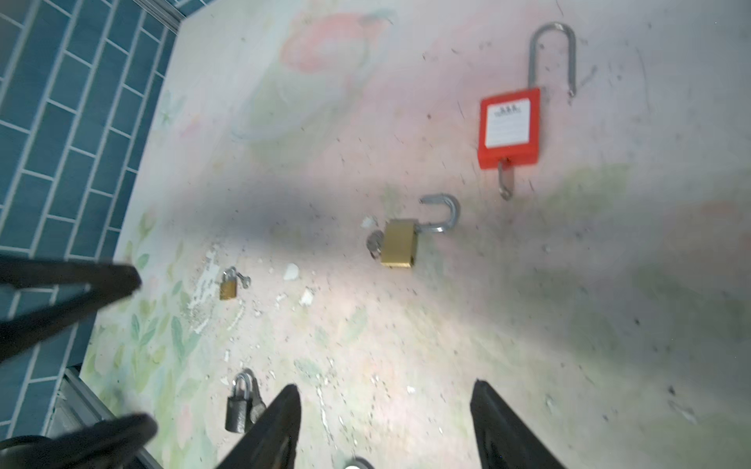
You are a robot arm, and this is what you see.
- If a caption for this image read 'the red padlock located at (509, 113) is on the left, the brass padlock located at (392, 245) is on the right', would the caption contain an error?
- Yes.
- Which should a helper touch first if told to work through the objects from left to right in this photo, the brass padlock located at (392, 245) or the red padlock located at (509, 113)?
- The brass padlock.
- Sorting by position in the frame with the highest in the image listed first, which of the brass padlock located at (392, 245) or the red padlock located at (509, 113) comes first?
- The red padlock.
